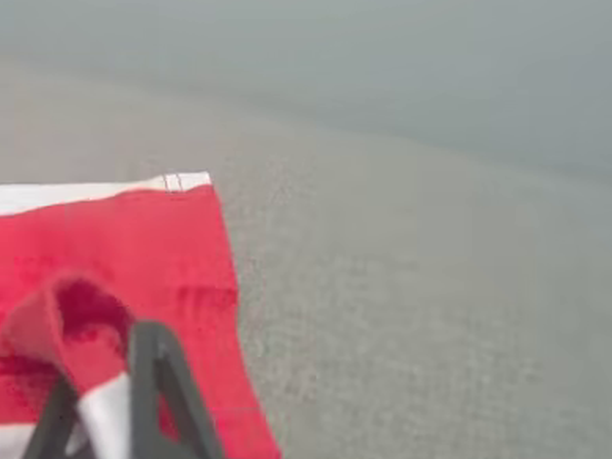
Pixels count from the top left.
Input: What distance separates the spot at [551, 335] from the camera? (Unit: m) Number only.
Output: 0.266
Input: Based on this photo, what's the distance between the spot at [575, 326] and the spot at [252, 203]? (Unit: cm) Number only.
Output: 11.8
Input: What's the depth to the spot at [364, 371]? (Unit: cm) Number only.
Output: 24.1
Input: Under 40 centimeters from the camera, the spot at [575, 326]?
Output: Yes.
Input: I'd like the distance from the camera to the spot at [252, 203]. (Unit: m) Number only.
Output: 0.307
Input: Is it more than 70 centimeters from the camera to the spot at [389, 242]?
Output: No.
